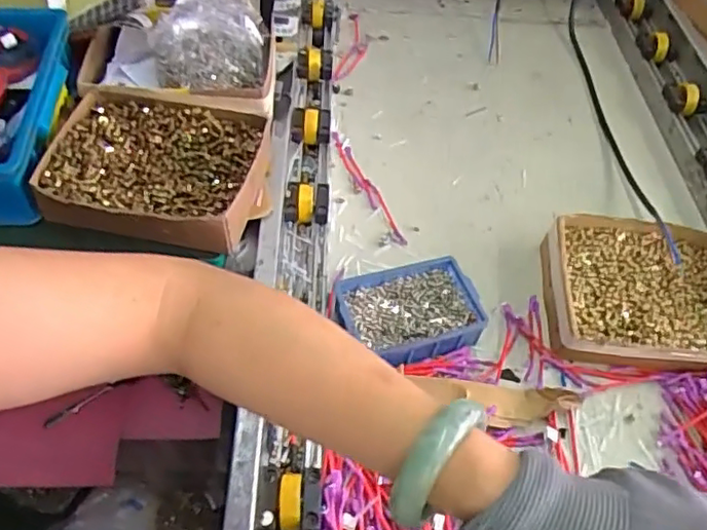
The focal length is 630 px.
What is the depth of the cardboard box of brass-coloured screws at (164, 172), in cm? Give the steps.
Opposite edges: (38, 161), (264, 197)
Real size ≈ 25.1 cm
Apparent size = √((264 − 38)² + (197 − 161)²) = 229 px
Distance from the camera = focal length × real size ÷ apparent size = 630 × 25.1 ÷ 229 = 69.1 cm
